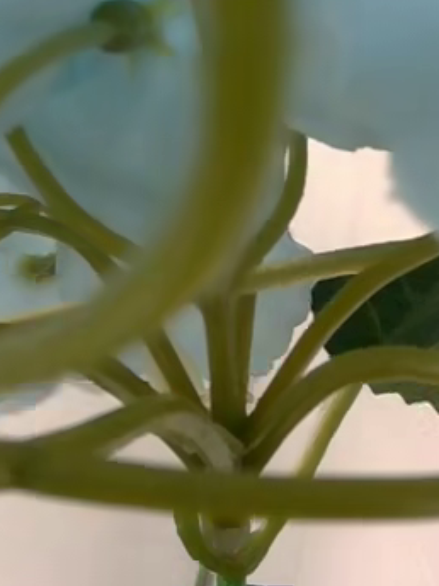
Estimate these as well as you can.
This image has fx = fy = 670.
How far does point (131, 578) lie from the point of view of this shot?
It's 384 millimetres away.
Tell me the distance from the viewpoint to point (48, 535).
About 416 millimetres from the camera.
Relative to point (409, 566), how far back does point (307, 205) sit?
About 57 millimetres.
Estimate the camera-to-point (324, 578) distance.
The camera is 333 millimetres from point (324, 578).
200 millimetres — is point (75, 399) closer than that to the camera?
no
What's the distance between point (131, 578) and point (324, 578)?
roughly 116 millimetres
